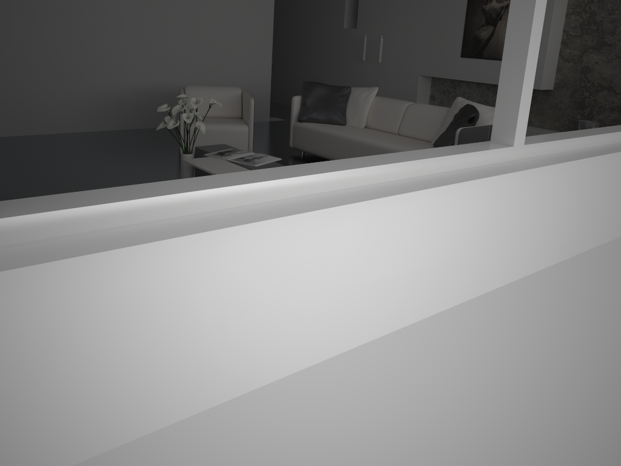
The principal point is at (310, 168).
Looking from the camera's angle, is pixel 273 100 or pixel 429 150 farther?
pixel 273 100

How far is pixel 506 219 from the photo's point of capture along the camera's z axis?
2.92 meters

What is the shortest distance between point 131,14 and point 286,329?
5.68m

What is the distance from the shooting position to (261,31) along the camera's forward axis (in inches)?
310

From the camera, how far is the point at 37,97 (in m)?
6.23

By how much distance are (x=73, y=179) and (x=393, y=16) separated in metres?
5.25

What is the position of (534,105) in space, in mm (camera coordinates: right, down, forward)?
(2792, -792, 6653)

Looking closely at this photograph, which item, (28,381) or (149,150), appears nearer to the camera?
(28,381)

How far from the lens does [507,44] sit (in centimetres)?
218

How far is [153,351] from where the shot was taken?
5.66 feet

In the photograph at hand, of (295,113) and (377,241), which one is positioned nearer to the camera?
(377,241)

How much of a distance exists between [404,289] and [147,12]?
5.60 m

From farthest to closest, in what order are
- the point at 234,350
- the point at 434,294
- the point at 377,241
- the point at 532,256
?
the point at 532,256 > the point at 434,294 > the point at 377,241 > the point at 234,350

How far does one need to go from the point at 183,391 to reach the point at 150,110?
574 centimetres

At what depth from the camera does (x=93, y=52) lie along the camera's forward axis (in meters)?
6.49

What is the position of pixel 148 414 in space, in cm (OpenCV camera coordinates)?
(-54, 81, 177)

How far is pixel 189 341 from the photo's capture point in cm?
180

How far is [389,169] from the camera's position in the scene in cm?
176

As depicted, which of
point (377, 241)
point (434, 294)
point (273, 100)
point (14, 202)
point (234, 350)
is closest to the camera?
point (14, 202)

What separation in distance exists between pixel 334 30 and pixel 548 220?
6.45m

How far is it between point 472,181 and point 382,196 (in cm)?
120

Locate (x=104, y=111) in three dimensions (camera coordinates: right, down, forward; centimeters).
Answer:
(-260, -72, 674)

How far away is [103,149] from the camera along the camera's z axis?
5780mm
